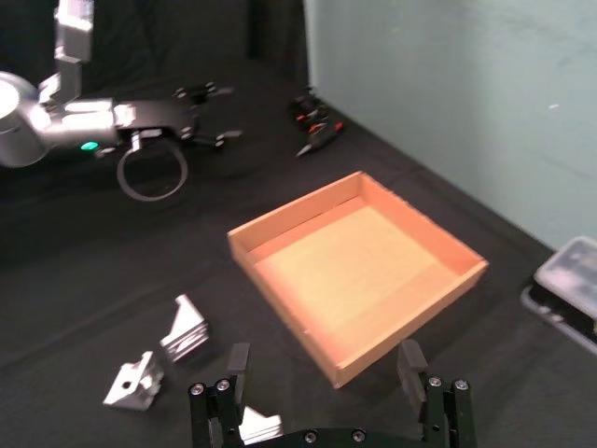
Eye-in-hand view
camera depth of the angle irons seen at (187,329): 13 in
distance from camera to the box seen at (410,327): 14 in
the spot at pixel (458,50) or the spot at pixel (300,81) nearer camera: the spot at pixel (458,50)
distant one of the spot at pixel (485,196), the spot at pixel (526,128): the spot at pixel (485,196)
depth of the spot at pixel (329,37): 43 in
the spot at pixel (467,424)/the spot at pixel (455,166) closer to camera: the spot at pixel (467,424)
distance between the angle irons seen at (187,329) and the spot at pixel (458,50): 30 in
